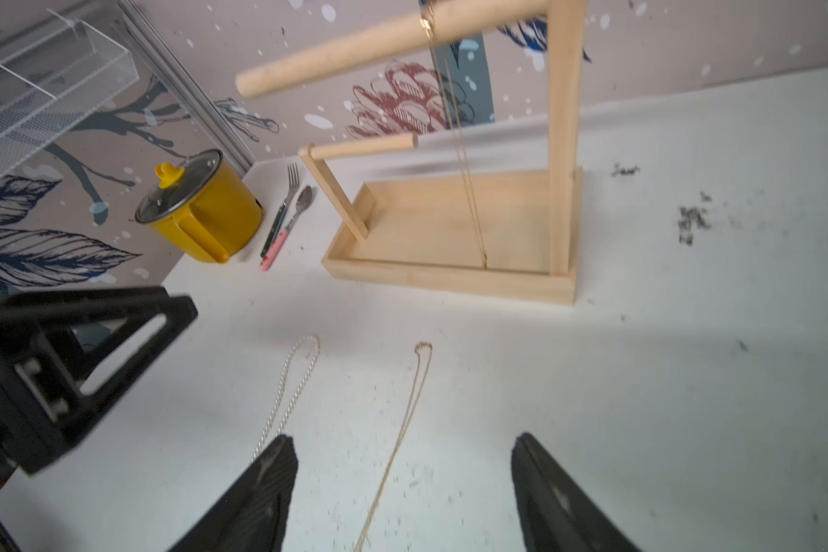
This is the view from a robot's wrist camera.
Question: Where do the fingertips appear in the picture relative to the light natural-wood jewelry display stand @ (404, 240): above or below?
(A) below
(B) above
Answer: A

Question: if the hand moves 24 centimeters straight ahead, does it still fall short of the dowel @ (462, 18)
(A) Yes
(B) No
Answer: B

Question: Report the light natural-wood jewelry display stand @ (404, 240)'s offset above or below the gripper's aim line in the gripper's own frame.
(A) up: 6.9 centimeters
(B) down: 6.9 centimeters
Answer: B

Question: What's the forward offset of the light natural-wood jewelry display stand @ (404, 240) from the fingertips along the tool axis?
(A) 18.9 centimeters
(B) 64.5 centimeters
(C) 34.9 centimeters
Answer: C

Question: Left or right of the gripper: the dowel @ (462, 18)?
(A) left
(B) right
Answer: B

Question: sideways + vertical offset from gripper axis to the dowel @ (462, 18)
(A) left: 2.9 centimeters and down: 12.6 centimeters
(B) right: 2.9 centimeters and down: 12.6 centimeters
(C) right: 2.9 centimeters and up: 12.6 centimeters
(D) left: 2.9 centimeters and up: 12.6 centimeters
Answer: C

